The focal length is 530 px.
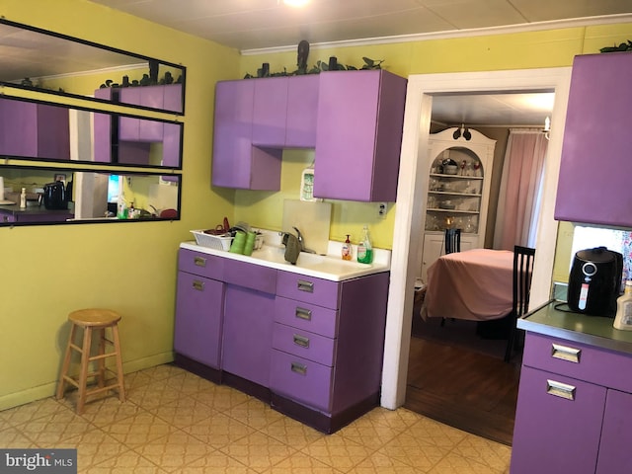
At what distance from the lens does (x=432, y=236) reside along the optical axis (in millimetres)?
7137

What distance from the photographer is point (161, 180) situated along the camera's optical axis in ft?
11.9

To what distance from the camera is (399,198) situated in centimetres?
328

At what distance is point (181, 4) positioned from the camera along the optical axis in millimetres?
2945

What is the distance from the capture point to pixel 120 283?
11.4 ft

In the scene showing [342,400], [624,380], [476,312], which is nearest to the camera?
[624,380]

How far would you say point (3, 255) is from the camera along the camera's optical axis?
289 cm

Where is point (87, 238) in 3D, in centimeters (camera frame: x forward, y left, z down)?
(325, 141, 1)

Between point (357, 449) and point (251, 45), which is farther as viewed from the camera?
point (251, 45)

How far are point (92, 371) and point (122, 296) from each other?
51 centimetres

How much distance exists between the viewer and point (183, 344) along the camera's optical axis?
3.73 m

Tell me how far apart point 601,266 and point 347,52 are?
2032 millimetres

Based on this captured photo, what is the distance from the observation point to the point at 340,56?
3.50 meters

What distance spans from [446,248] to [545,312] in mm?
4034

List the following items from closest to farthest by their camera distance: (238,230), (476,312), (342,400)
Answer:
1. (342,400)
2. (238,230)
3. (476,312)

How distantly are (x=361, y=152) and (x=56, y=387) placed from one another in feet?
7.63

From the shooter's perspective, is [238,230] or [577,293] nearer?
[577,293]

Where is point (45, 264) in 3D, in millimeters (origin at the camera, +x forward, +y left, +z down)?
(3072, 1572, 158)

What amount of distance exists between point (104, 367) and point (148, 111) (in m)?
1.67

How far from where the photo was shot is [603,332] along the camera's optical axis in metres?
2.19

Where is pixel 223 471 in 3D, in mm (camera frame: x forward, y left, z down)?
(2564, 449, 1139)

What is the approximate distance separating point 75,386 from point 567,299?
2762mm
